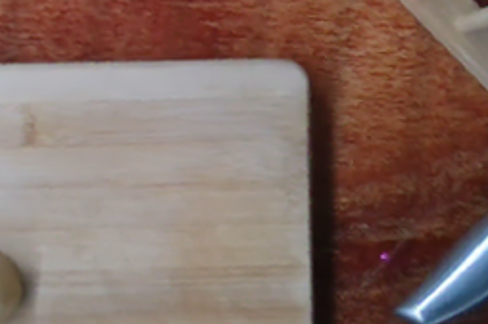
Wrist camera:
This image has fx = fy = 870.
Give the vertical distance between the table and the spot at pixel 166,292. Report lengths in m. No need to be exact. ~0.02 m
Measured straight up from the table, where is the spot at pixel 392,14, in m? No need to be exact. ~0.00 m
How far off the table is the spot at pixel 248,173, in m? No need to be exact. ~0.02 m
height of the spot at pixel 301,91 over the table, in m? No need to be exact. ~0.02 m
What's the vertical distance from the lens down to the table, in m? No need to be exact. ~0.42 m
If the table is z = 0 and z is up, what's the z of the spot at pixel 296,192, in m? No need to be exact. ~0.02 m
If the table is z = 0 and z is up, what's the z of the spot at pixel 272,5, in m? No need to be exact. ~0.00 m
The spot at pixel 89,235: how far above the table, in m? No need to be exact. ~0.02 m
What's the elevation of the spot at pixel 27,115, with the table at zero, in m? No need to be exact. ~0.02 m
